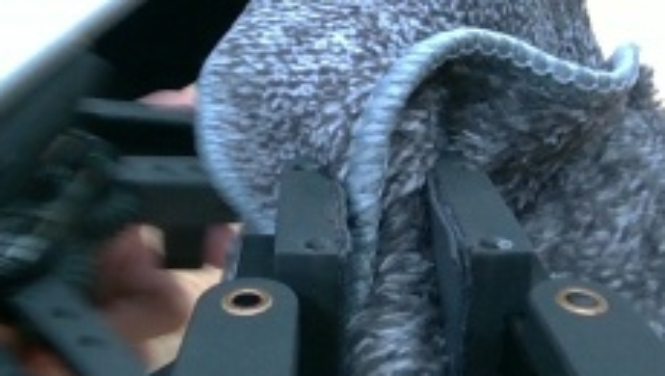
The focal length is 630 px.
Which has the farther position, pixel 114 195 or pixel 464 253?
pixel 114 195

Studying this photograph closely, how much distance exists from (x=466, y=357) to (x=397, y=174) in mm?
29

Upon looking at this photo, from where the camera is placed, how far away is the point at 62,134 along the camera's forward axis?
0.522ft

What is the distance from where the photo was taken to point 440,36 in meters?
0.099

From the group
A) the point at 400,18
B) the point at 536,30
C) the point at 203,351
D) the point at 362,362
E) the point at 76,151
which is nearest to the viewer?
the point at 203,351

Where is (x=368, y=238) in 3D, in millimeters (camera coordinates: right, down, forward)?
(5, 7, 91)

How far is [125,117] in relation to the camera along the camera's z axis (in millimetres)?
182

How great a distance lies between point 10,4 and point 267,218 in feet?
0.240

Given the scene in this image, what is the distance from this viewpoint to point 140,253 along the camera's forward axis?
0.207 meters

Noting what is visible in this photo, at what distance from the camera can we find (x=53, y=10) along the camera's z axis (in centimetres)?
12.6

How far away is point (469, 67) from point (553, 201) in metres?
0.046

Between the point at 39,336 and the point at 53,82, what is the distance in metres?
0.059

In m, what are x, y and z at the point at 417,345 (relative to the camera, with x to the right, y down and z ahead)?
(0.012, 0.022, 0.087)

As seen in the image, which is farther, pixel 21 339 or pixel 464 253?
pixel 21 339

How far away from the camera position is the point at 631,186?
0.150 m

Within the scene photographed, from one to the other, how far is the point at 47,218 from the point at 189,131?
2.03 inches

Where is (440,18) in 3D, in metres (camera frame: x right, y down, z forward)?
(0.019, -0.030, 0.111)

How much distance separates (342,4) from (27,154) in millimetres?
78

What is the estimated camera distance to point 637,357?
6.3cm

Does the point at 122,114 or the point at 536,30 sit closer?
the point at 536,30

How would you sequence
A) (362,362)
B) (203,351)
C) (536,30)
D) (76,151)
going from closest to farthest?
(203,351) < (362,362) < (536,30) < (76,151)

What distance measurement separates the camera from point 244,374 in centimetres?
6.0

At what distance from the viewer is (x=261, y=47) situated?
0.106 metres
